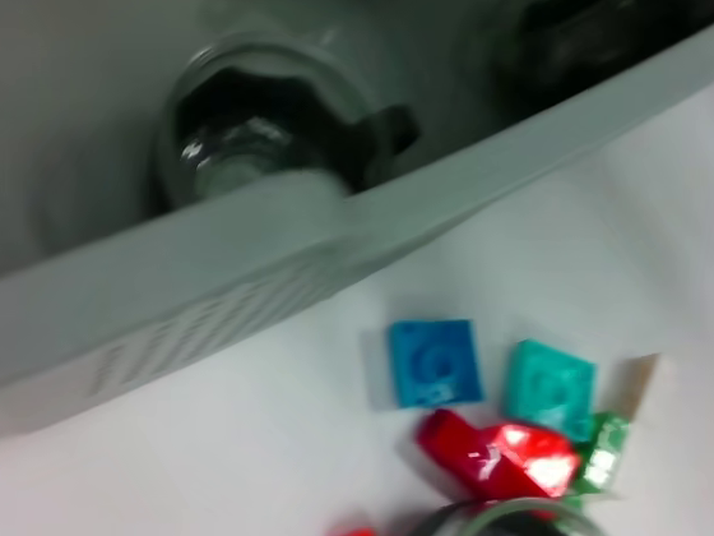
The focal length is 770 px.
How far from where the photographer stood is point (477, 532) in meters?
0.255

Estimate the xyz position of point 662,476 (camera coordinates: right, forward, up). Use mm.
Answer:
(123, 322, -85)

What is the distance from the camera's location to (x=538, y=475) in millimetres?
288

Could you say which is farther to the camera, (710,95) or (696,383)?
(710,95)

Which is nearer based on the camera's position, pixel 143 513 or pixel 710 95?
pixel 143 513

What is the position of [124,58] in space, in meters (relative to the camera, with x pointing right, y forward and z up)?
(-0.085, 0.284, 0.077)

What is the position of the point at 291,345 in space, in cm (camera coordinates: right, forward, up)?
(-2.4, 27.9, -2.8)

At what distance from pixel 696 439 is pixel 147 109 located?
0.259 metres

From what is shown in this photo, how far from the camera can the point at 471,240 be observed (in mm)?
320

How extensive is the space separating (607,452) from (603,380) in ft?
0.107

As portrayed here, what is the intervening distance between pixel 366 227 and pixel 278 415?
6.23 inches

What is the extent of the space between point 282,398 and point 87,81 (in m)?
0.133

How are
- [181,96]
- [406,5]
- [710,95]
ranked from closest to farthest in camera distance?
[181,96]
[406,5]
[710,95]

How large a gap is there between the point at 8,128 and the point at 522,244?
0.202 meters

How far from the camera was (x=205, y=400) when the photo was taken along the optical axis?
0.262 meters

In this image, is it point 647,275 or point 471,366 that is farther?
point 647,275

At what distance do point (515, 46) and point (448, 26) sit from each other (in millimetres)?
38

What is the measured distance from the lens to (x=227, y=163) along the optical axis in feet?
0.907

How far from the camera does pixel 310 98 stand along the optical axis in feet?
0.871

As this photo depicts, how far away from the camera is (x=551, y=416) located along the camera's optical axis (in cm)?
30.0

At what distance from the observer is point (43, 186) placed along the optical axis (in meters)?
0.261

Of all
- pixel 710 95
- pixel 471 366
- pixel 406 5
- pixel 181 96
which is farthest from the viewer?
pixel 710 95

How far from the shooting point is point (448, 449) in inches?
10.92
